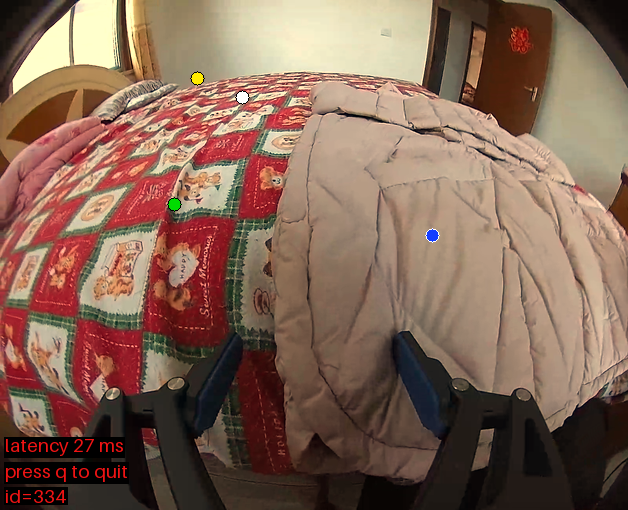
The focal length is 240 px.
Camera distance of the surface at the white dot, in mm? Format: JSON {"result_mm": 473}
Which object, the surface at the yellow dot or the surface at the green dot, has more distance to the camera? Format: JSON {"result": "surface at the yellow dot"}
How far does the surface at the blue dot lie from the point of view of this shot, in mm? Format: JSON {"result_mm": 119}
